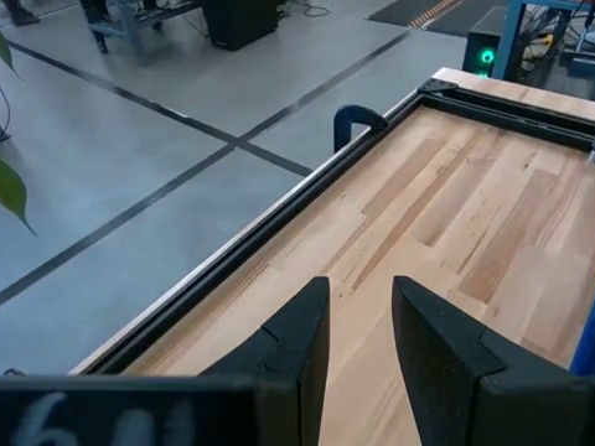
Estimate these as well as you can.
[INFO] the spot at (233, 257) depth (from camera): 51.9 cm
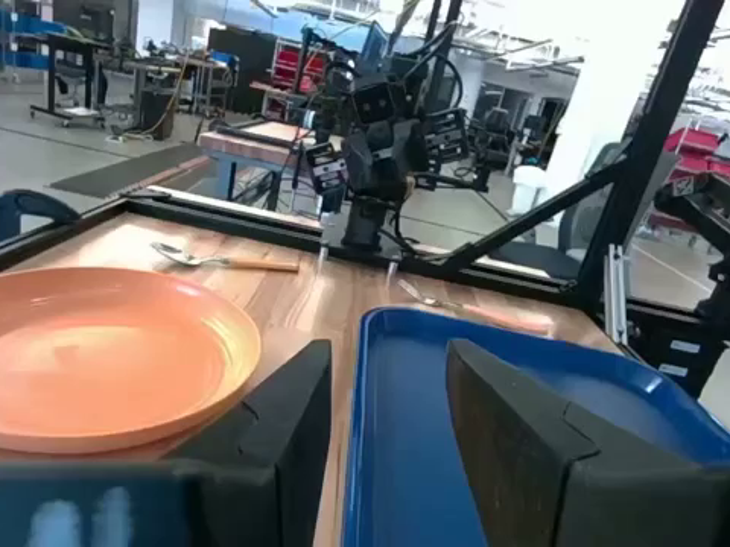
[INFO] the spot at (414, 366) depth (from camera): 50.3 cm
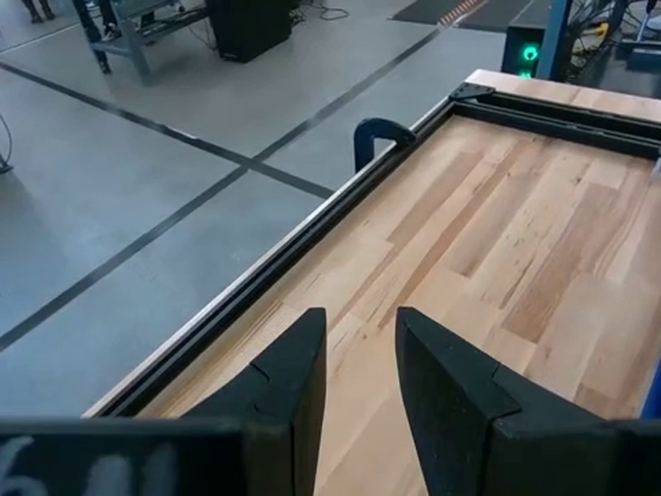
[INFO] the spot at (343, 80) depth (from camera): 308.0 cm
